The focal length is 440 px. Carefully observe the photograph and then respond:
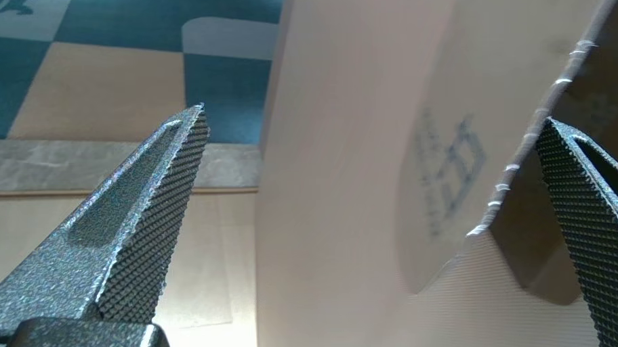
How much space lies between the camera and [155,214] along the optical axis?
88 millimetres

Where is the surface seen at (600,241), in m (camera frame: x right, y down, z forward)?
(0.059, 0.014, 0.087)

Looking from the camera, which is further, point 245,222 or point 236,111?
point 236,111

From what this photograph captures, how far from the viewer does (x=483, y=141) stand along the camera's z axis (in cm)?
11.9

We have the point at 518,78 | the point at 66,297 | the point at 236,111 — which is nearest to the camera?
the point at 66,297

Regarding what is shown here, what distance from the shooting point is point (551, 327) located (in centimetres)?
17.8

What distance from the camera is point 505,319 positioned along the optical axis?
206 millimetres

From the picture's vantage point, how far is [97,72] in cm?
175.8

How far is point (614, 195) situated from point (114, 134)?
1596 mm

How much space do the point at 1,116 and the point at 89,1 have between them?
988 millimetres

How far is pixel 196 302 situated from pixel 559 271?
1.055m

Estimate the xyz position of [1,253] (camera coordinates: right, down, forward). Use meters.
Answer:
(-0.738, 0.191, 1.114)

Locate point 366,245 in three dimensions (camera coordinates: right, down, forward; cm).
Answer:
(5.3, 6.5, 40.0)

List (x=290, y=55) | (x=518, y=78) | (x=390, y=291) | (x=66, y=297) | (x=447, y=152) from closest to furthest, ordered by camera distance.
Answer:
(x=66, y=297)
(x=518, y=78)
(x=447, y=152)
(x=390, y=291)
(x=290, y=55)

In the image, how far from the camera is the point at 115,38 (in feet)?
6.505

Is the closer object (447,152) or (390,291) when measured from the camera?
(447,152)

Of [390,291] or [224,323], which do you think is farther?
[224,323]

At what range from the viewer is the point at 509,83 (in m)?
0.112

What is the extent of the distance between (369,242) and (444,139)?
254 millimetres

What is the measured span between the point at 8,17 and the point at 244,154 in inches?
51.15

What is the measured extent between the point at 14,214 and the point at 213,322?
0.609 meters

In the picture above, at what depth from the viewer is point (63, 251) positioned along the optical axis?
7.5 cm

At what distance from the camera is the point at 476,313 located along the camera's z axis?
0.754ft
